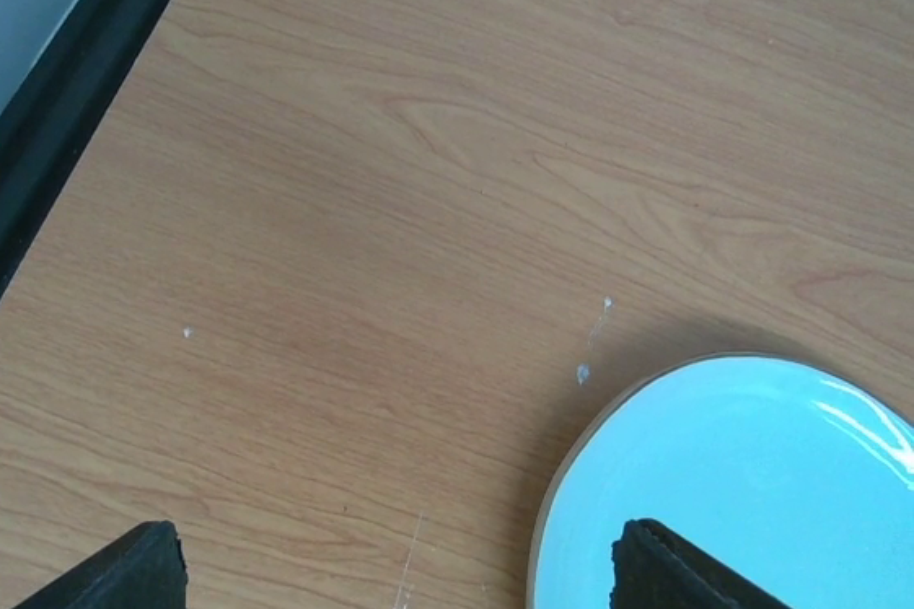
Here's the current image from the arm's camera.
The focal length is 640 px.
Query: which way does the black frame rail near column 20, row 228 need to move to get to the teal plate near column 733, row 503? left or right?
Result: right
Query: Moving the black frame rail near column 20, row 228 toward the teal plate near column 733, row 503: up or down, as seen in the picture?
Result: down
